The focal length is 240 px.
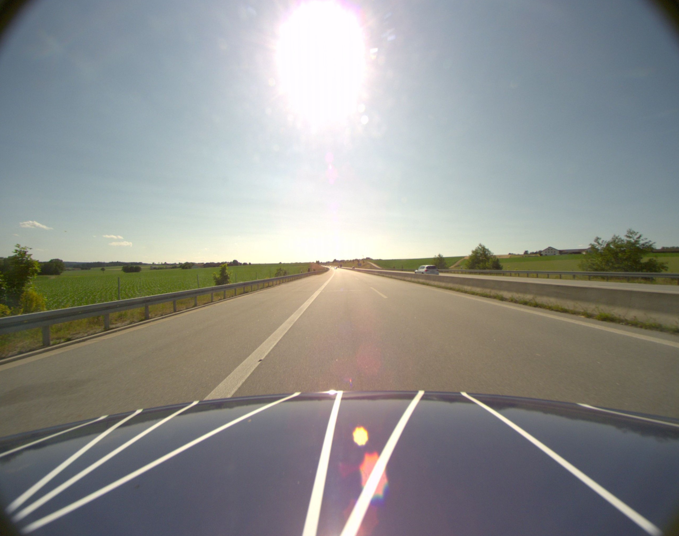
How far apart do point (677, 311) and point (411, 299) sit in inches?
298

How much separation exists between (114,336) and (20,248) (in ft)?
25.4

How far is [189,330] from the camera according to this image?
6.83 metres

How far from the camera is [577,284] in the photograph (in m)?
17.6

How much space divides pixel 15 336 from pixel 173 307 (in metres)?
6.42

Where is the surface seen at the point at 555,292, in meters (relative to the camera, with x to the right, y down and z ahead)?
(6.99, 0.79, 7.75)

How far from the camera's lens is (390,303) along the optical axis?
10.3 metres

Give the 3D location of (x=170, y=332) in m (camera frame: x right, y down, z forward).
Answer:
(-4.70, 1.80, 6.66)

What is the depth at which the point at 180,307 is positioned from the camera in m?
10.7

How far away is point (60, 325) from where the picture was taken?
17.5ft

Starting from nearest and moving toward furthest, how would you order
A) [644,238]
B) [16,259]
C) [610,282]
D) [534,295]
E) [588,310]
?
[588,310] < [534,295] < [16,259] < [610,282] < [644,238]

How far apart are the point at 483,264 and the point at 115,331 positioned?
4661cm

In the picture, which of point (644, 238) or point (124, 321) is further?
point (644, 238)

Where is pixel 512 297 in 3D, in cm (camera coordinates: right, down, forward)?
(685, 117, 948)

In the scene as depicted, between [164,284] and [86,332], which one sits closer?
[86,332]

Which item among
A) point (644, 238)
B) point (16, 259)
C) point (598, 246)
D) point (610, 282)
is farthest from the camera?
point (598, 246)

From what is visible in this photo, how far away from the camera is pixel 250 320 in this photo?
7902 mm

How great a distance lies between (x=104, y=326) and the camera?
7240 millimetres

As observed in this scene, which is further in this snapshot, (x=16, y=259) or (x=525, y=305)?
(x=16, y=259)

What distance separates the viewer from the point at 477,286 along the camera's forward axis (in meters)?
12.2

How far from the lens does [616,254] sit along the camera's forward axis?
864 inches

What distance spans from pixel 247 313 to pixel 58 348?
4.66 m

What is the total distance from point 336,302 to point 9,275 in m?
12.6
